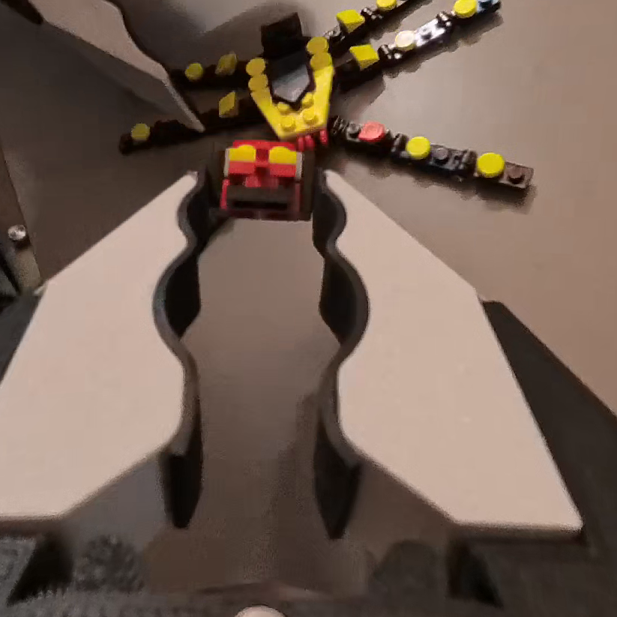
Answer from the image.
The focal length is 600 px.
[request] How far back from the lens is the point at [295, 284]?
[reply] approx. 20 cm
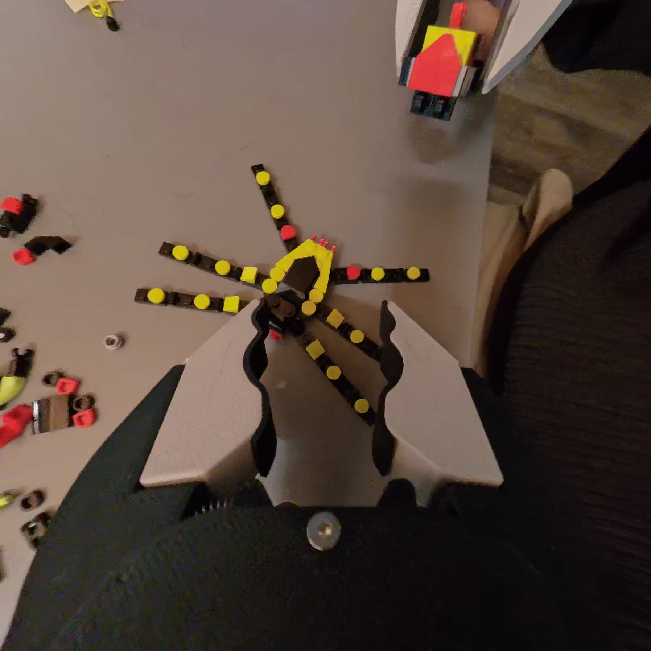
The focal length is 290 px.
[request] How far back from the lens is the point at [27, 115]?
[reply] approx. 18 cm
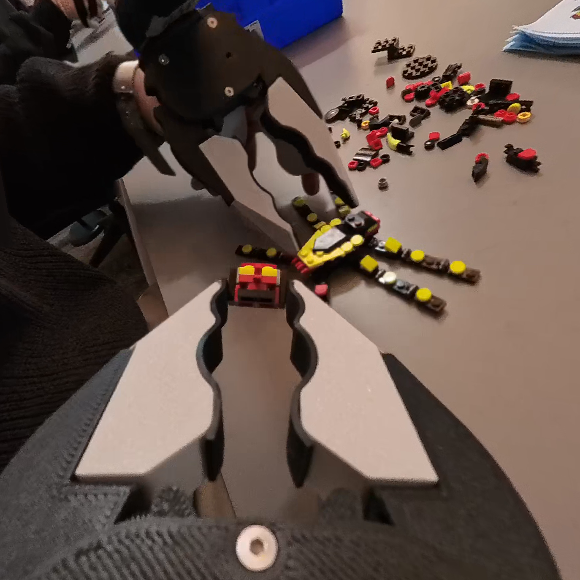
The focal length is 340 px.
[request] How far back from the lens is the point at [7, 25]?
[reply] approx. 75 cm
